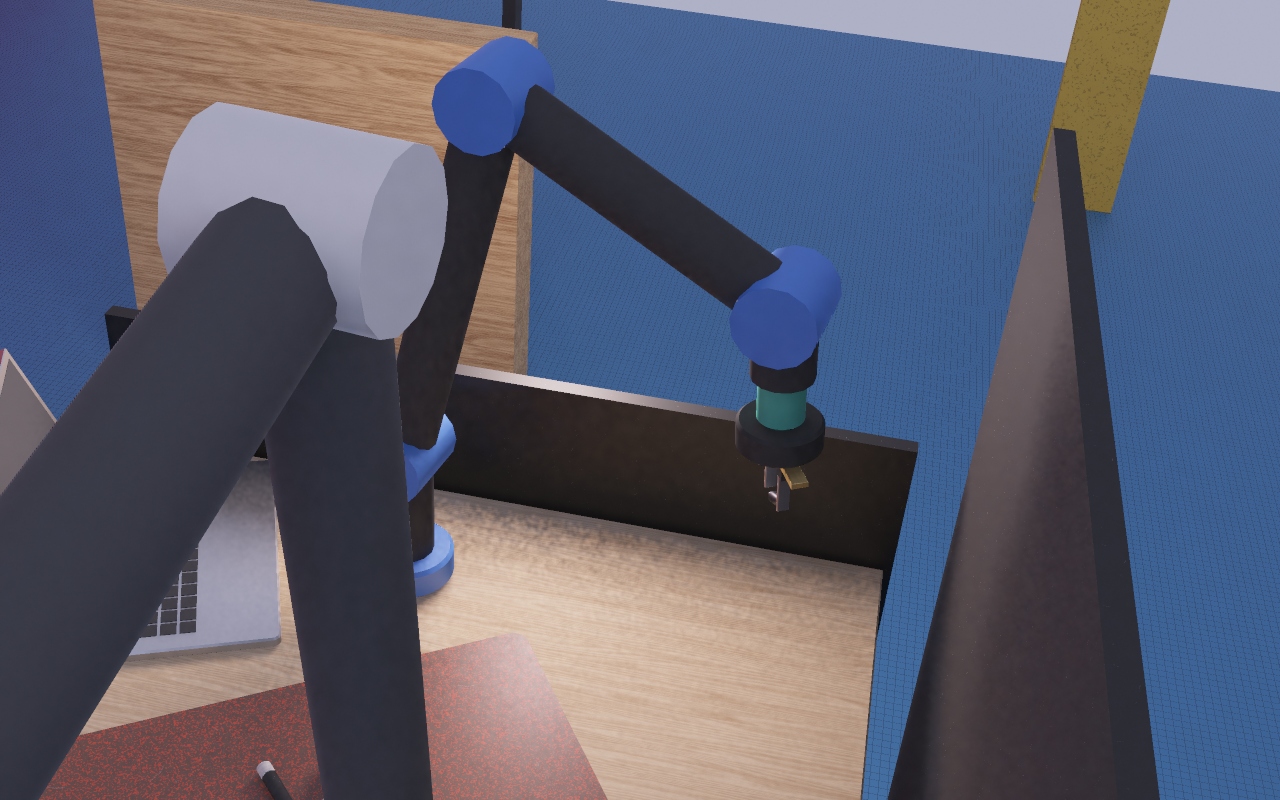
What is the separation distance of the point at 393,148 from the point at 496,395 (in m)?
0.926

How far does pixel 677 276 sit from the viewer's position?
12.490ft

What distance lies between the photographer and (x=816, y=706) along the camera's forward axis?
1.473m

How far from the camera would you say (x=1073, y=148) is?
4.304ft

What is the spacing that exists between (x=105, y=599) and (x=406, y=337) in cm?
83.9

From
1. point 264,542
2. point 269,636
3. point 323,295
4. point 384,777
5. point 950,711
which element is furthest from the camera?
point 264,542

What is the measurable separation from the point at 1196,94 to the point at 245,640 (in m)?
4.544

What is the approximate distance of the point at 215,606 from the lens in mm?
1514

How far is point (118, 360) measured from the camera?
635 mm

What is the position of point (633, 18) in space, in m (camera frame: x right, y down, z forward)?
(-0.024, -1.402, 5.367)

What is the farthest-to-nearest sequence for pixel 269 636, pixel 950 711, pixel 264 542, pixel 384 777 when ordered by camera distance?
pixel 264 542
pixel 269 636
pixel 950 711
pixel 384 777

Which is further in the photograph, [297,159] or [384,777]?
[384,777]

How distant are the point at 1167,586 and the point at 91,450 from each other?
2668mm

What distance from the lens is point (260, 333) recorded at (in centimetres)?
66.2

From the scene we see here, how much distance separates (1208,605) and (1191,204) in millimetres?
1887

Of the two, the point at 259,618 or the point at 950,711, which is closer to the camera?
the point at 950,711

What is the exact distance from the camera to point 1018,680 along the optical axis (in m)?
1.023

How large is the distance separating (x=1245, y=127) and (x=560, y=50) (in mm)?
2335

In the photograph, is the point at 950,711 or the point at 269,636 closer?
the point at 950,711

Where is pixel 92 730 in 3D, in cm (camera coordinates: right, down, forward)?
(-51.8, 31.3, 138.2)

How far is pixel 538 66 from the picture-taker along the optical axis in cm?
125.2

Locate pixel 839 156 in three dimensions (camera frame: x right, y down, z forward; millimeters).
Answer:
(614, -749, 4494)

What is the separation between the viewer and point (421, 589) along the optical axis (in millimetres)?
1555
